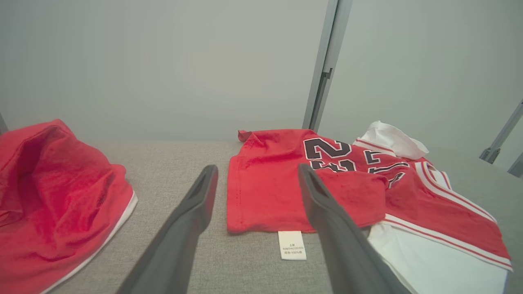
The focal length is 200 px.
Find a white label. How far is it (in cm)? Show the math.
Pixel: (291, 239)
Endpoints: (290, 231), (294, 260)
Size in pixels = sqrt((294 - 290)^2 + (260 - 231)^2) = 29 px
Physical size ≈ 2.9 cm
Distance = focal length * physical size / size in pixels = 200 * 2.9 / 29 = 20.0 cm
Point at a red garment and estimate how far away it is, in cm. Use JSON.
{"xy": [66, 191], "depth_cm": 20.7}
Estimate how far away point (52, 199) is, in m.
0.195
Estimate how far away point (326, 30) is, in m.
0.601
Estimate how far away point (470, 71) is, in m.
0.722
